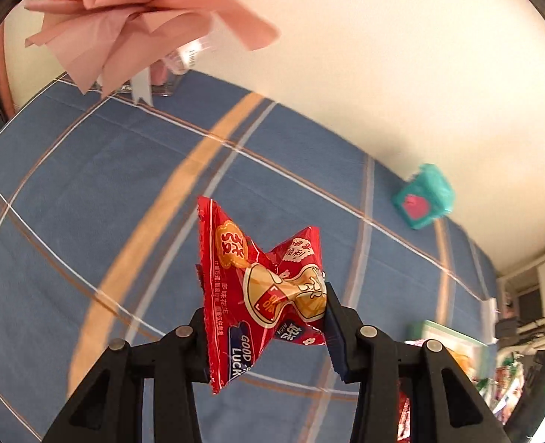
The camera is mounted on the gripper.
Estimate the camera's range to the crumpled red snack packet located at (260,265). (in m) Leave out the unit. 0.087
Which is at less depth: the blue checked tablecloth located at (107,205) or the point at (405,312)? blue checked tablecloth located at (107,205)
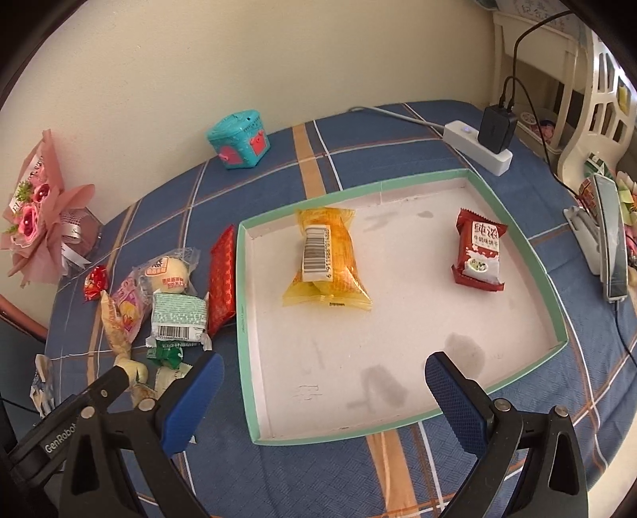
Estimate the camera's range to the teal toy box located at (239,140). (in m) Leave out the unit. 0.322
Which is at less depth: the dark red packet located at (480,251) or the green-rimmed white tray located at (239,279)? dark red packet
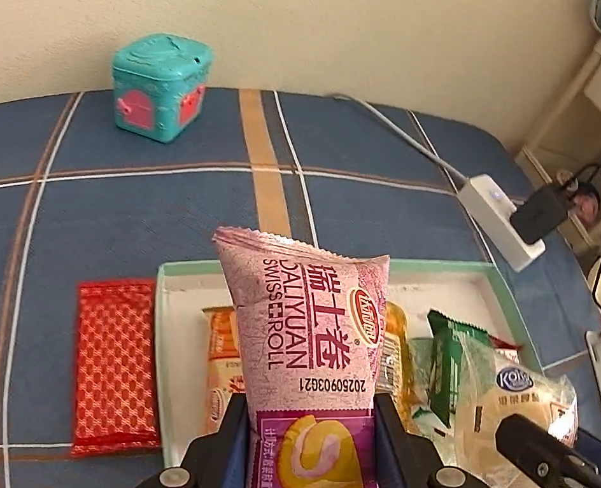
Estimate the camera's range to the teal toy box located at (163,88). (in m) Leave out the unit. 0.307
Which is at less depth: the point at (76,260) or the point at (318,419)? point at (318,419)
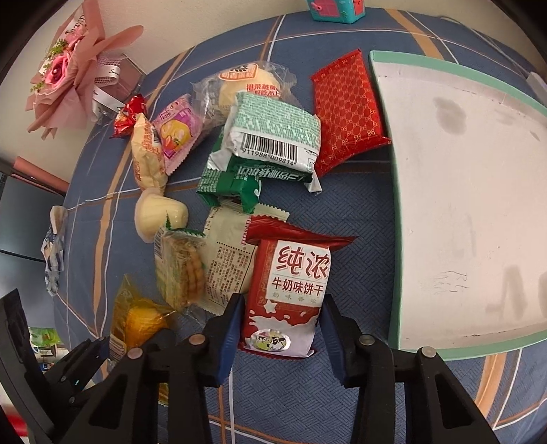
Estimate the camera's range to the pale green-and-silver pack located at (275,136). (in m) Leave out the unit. 0.119
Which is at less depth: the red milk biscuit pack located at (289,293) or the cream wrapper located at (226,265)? red milk biscuit pack
